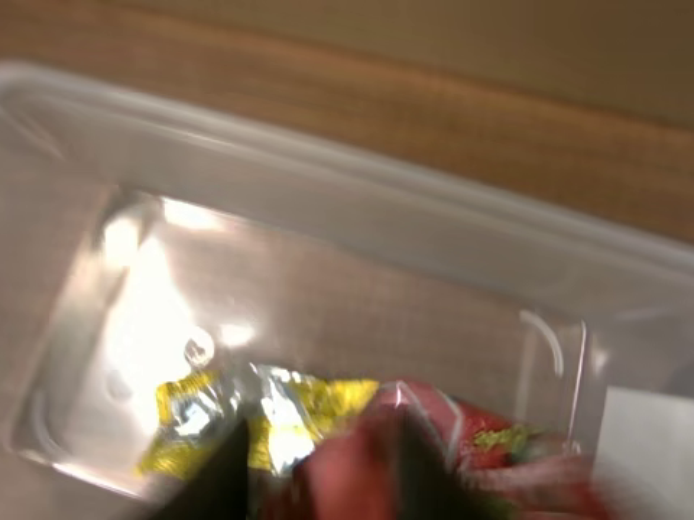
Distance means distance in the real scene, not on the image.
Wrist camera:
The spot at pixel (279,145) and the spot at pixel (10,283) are 15 cm apart.
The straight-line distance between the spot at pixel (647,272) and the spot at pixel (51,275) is 29 cm.
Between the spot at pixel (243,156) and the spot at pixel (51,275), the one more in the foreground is the spot at pixel (243,156).
